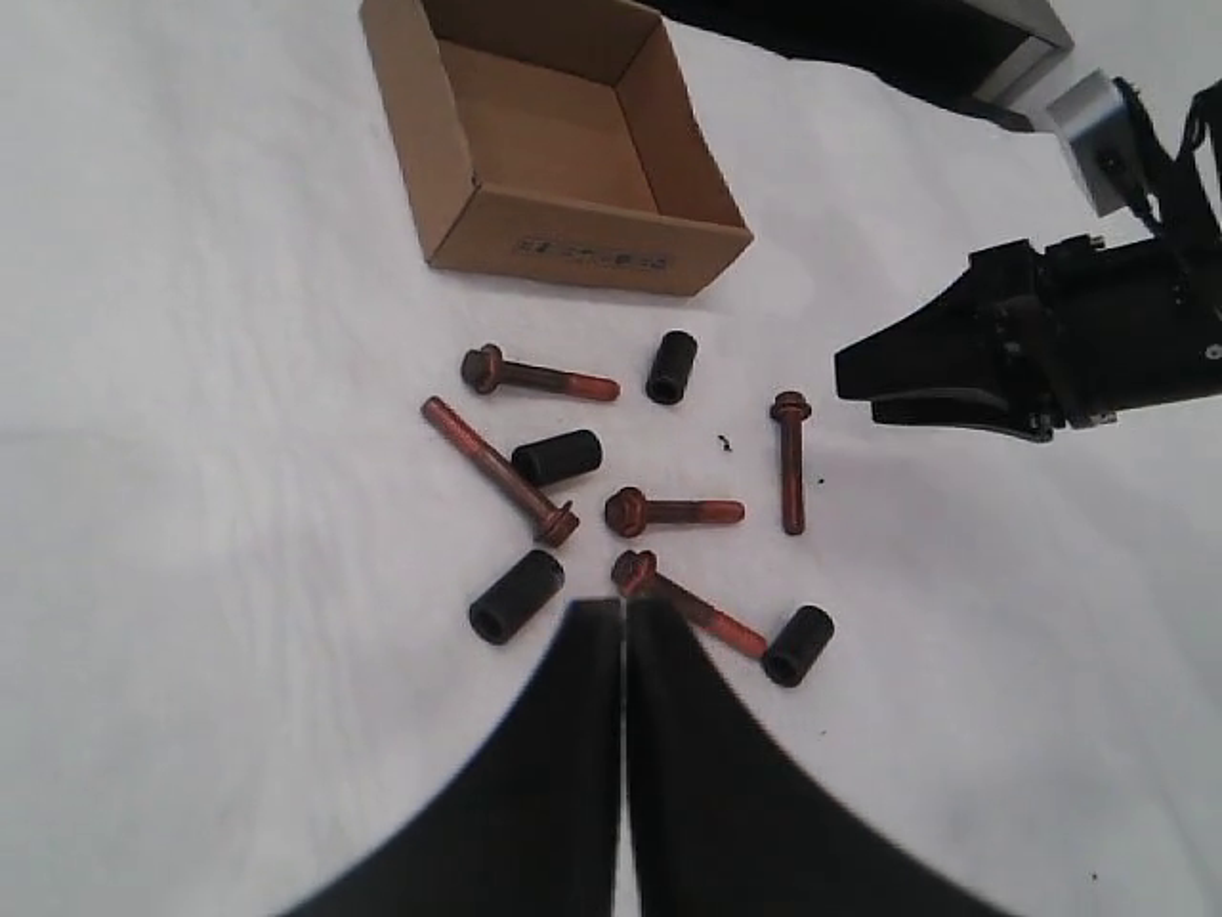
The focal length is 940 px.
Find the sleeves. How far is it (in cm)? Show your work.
Pixel: (556, 457)
Edges: (516, 471), (599, 448)
Apparent size = √((599 − 516)² + (471 − 448)²) = 86 px
Real size ≈ 3.5 cm
Distance from the camera = focal length × real size ÷ apparent size = 940 × 3.5 ÷ 86 = 38.3 cm
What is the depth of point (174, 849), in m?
0.247
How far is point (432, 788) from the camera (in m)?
0.289
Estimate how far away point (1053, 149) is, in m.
0.845
